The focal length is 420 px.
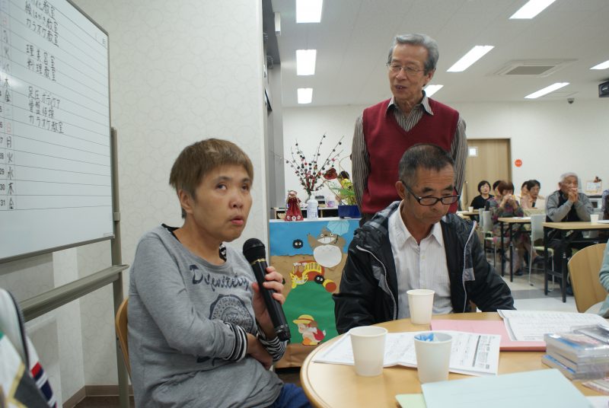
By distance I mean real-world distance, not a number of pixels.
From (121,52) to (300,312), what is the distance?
6.73 ft

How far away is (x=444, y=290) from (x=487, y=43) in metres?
5.97

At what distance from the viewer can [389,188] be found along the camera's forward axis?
2.06 m

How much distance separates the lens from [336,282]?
2893 mm

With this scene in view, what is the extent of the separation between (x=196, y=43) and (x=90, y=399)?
2.30 m

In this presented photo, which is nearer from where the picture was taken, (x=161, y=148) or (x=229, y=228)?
(x=229, y=228)

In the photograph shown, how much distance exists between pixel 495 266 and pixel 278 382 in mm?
6303

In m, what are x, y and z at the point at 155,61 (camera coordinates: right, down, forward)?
(-0.94, -0.90, 2.65)

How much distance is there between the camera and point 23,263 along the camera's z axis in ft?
5.67

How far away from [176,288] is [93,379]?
2.04m

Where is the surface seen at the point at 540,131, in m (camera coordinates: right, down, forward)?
(5.85, -1.81, 10.45)

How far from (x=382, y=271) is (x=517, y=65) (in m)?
7.39

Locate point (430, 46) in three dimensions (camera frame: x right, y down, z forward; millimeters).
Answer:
(597, -745, 1991)

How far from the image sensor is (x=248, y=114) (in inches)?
104

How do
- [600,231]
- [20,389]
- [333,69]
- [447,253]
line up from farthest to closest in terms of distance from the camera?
[333,69], [600,231], [447,253], [20,389]

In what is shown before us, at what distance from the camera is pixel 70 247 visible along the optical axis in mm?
1578

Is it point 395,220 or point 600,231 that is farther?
point 600,231

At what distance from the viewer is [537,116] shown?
10.5 m

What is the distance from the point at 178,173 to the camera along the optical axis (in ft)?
4.12

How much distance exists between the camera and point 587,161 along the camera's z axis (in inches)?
414

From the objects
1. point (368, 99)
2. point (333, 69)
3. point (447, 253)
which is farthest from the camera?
point (368, 99)

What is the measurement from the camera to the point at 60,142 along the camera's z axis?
152 cm

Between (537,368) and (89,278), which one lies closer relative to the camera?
(537,368)
